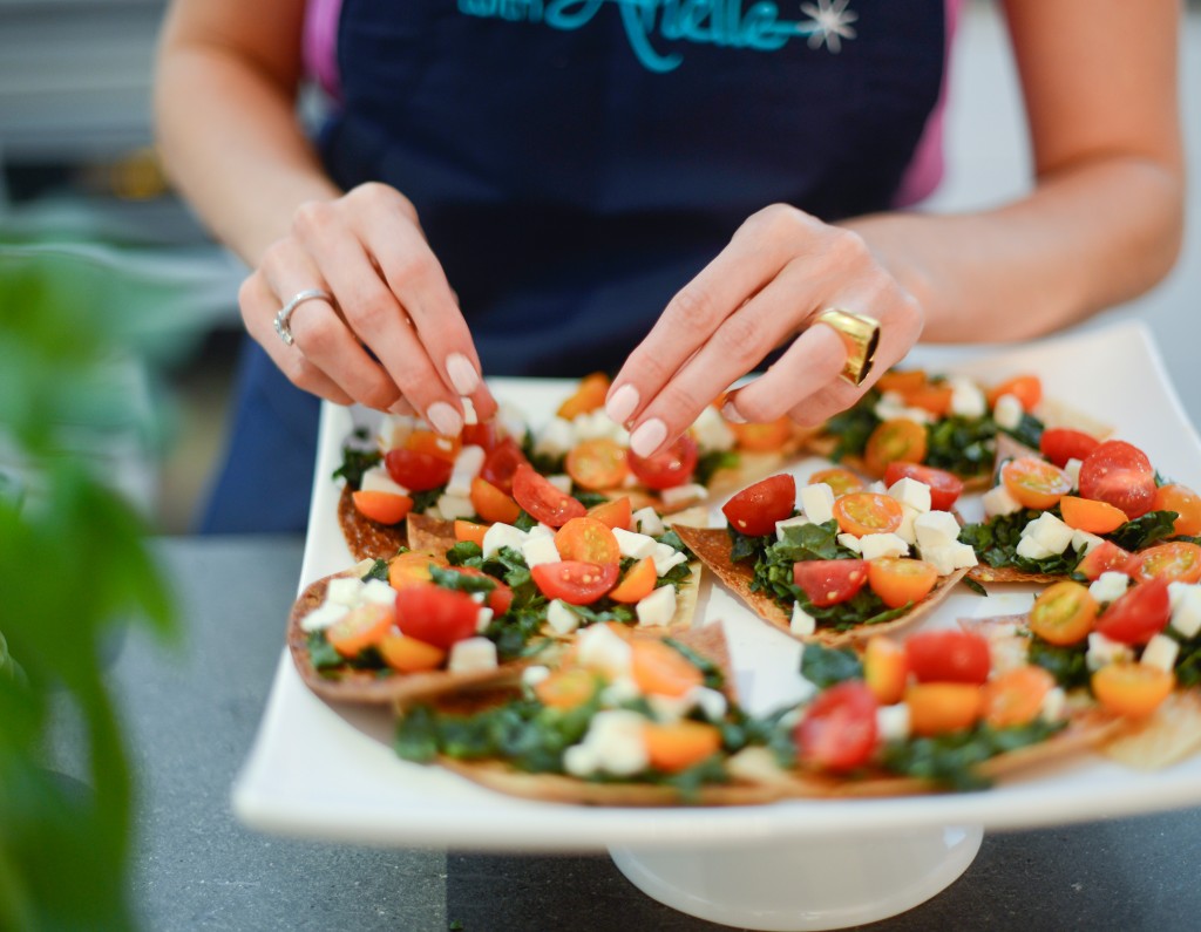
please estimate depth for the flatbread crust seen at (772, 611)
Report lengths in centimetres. 57.5 cm
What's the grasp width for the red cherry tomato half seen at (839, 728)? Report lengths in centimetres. 2.6 cm
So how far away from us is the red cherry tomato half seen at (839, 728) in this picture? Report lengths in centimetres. 48.1 cm
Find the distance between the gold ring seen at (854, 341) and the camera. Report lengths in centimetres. 56.8 cm
